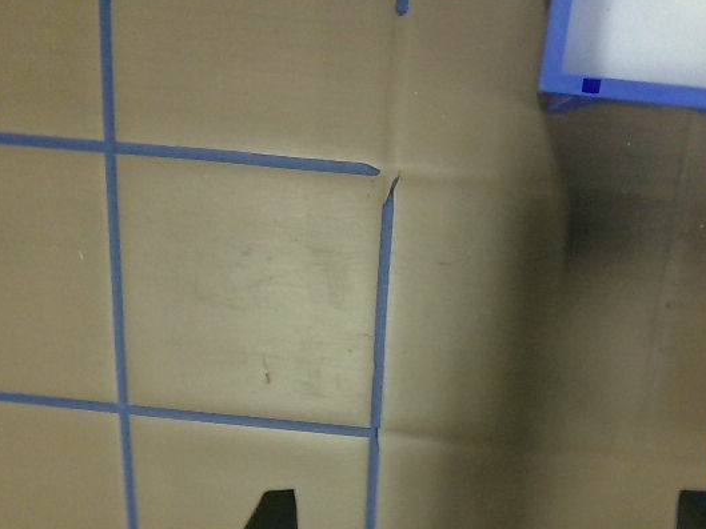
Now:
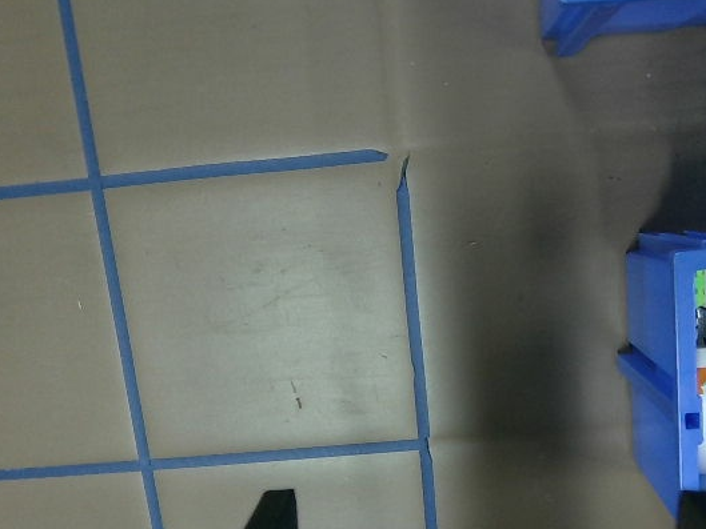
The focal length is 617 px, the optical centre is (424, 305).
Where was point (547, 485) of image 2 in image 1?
[476, 486]
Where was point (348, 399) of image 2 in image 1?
[312, 382]
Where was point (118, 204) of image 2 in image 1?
[127, 170]
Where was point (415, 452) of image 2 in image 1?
[366, 439]
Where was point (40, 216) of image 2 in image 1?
[56, 171]
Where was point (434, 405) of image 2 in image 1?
[387, 401]
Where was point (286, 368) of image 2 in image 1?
[260, 345]
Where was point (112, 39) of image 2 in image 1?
[144, 20]
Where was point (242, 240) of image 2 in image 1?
[237, 225]
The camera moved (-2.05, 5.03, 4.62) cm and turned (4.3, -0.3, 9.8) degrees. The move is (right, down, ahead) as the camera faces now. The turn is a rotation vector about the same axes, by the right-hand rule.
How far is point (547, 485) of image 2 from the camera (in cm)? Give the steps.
Match in image 1: (476, 486)
Lens distortion: small
Corrected for the turn = (476, 486) rotated by (-4.3, 0.3, -9.8) degrees = (515, 525)
Parallax in y = 525 - 485 = 40 px
Pixels from centre = 525 - 305 = 220 px
Depth = (focal length * move down - pixels from centre * move ahead) / parallax = (617 * 5.03 - 220 * 4.62) / 40 = (3103.51 - 1016.4) / 40 = 2087.11 / 40 = 52.2 cm
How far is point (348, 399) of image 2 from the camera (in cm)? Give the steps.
Match in image 1: (312, 382)
Lens distortion: small
Corrected for the turn = (312, 382) rotated by (-4.3, 0.3, -9.8) degrees = (333, 447)
Parallax in y = 447 - 399 = 48 px
Pixels from centre = 447 - 305 = 142 px
Depth = (focal length * move down - pixels from centre * move ahead) / parallax = (617 * 5.03 - 142 * 4.62) / 48 = (3103.51 - 656.04) / 48 = 2447.47 / 48 = 51.0 cm
